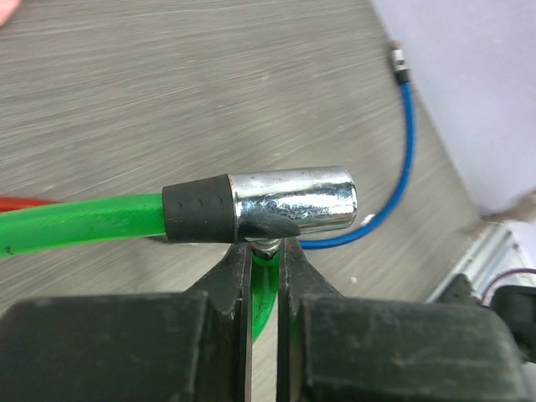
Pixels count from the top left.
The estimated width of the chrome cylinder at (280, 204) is 0.021 meters.
